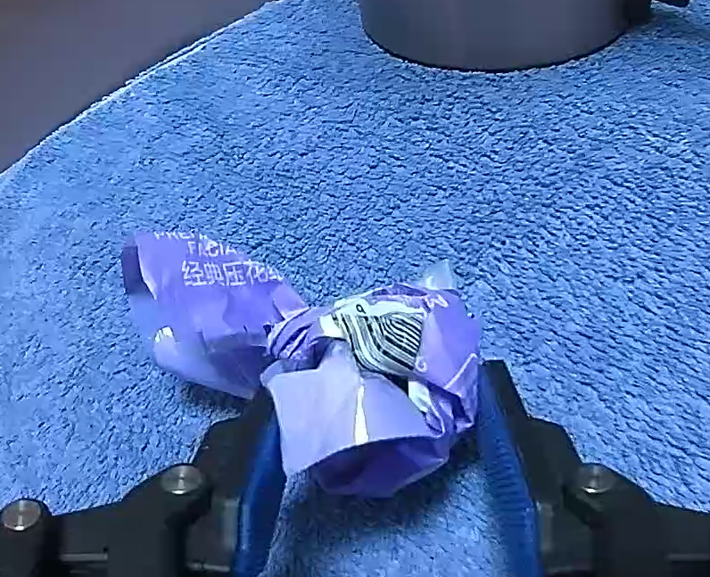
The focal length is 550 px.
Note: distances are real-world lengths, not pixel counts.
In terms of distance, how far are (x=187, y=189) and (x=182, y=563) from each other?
0.568 feet

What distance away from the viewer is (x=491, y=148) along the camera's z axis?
0.18 meters

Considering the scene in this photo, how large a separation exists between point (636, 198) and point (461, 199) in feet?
0.19

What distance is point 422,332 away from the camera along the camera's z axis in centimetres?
11.3

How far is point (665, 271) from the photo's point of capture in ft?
0.46

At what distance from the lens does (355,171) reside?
0.19 meters

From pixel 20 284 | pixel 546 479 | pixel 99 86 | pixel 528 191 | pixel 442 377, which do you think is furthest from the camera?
pixel 99 86

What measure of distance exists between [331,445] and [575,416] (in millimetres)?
63

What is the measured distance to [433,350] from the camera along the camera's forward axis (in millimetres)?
111

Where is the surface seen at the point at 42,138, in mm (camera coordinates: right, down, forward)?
(-203, -91, 303)

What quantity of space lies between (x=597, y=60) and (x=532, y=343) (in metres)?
0.14

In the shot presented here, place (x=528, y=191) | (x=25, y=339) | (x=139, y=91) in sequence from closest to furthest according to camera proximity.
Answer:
1. (x=528, y=191)
2. (x=25, y=339)
3. (x=139, y=91)

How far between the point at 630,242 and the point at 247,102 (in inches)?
6.96

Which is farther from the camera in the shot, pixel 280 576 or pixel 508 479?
pixel 280 576

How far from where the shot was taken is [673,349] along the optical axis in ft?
0.41

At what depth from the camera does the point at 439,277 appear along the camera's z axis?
0.16m

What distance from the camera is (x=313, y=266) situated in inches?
6.89

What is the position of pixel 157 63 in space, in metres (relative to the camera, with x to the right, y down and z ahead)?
(-0.122, -0.134, 0.299)

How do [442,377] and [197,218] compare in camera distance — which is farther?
[197,218]

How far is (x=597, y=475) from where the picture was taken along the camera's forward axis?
3.03 inches

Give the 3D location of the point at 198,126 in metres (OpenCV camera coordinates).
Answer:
(-0.074, -0.074, 0.241)

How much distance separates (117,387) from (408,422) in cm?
11.0
